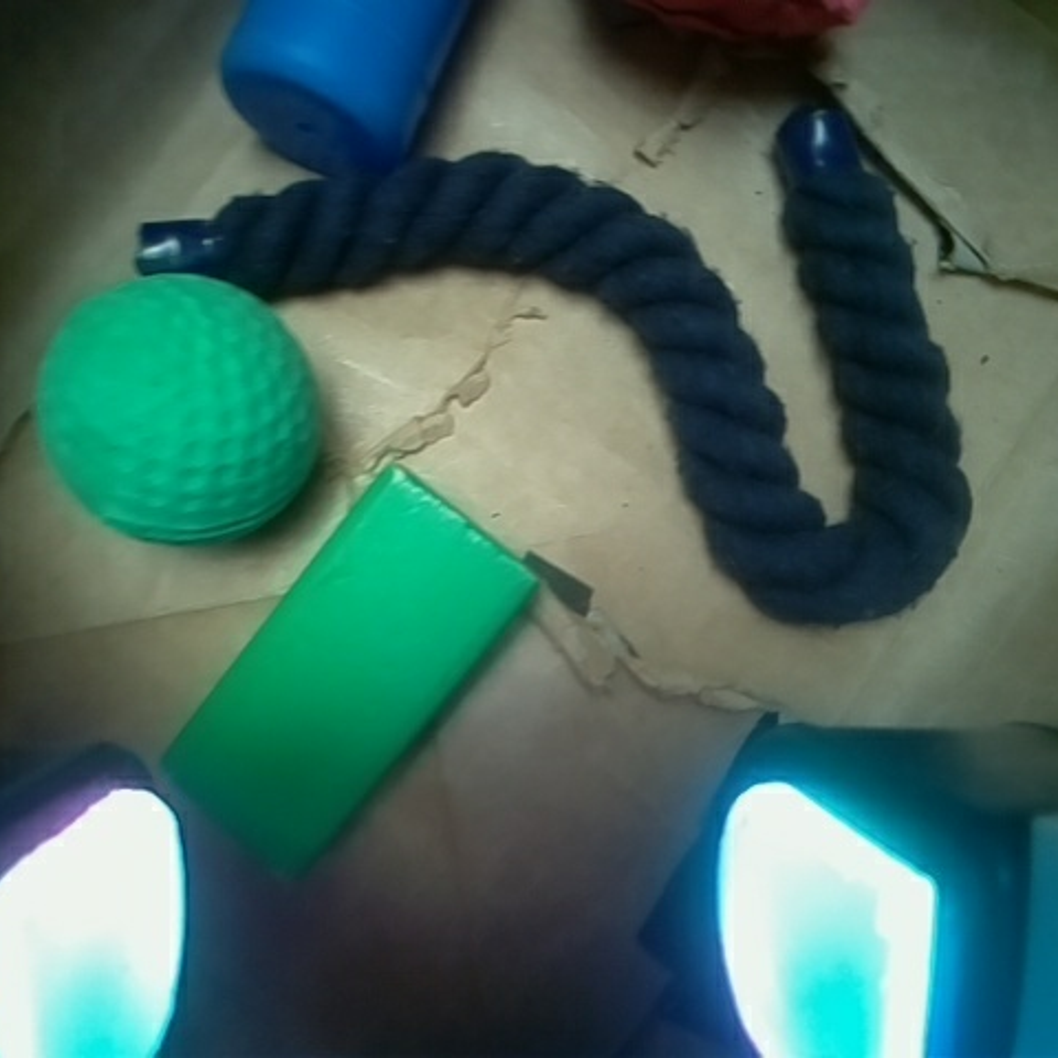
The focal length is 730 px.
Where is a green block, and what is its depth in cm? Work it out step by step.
Position in the image: (349, 664)
Endpoints: (229, 834), (468, 520)
Span in the image = √((468 - 229)² + (834 - 520)²) = 395 px
Physical span ≈ 6.2 cm
Distance = focal length × physical span / span in the image = 730 × 6.2 / 395 = 11.5 cm
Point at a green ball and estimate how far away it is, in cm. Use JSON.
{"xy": [177, 406], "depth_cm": 9.5}
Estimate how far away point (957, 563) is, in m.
0.127
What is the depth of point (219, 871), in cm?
12.5
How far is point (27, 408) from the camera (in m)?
0.129
